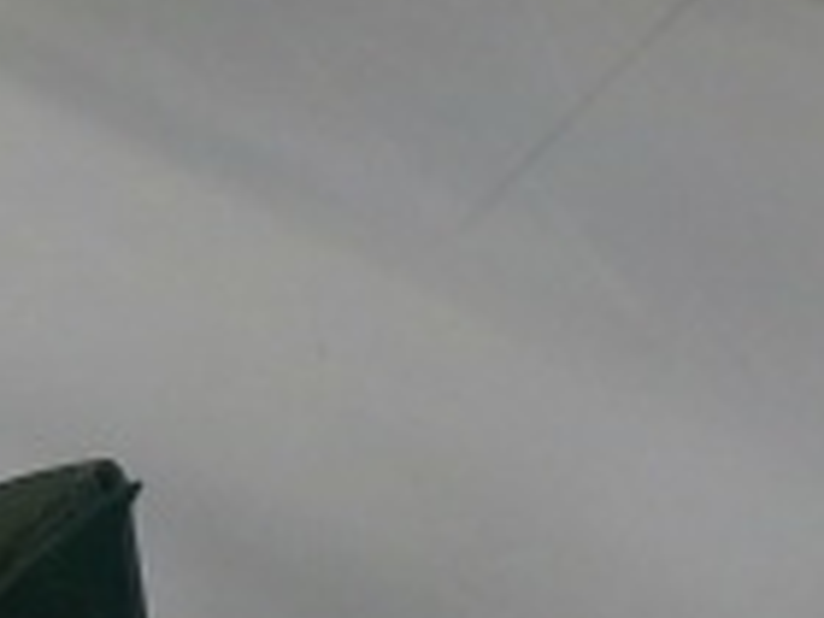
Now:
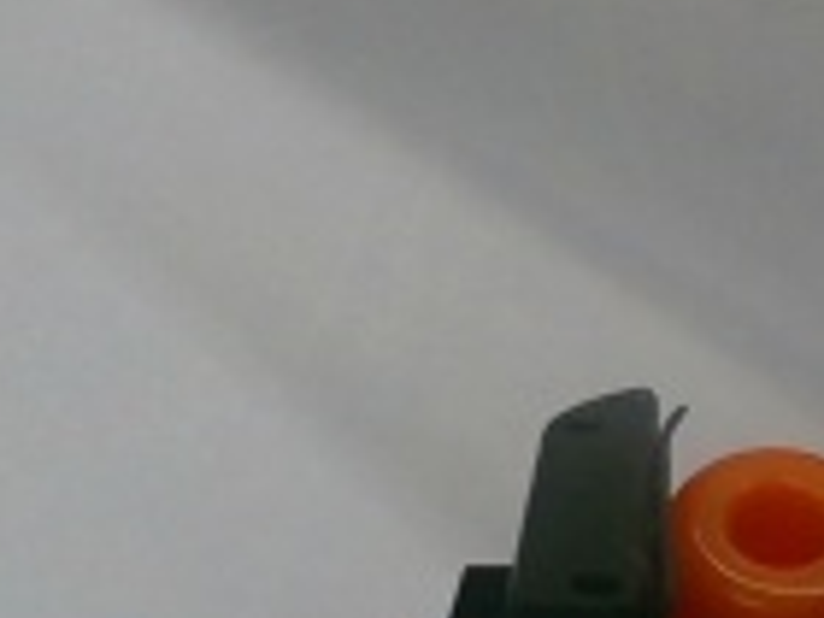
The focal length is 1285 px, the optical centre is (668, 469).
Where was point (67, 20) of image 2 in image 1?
out of view
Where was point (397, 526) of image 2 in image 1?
out of view
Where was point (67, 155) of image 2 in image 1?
out of view
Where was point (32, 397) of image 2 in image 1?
out of view
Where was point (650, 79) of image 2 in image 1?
out of view
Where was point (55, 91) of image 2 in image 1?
out of view
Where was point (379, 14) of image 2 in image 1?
out of view
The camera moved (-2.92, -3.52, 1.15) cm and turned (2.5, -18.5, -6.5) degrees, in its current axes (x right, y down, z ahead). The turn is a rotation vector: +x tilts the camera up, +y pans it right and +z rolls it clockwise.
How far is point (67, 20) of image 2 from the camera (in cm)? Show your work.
Same point in image 1: out of view, so can't triangulate
Estimated depth ≈ 25.0 cm
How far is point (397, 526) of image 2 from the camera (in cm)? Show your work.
Same point in image 1: out of view, so can't triangulate
Estimated depth ≈ 17.1 cm
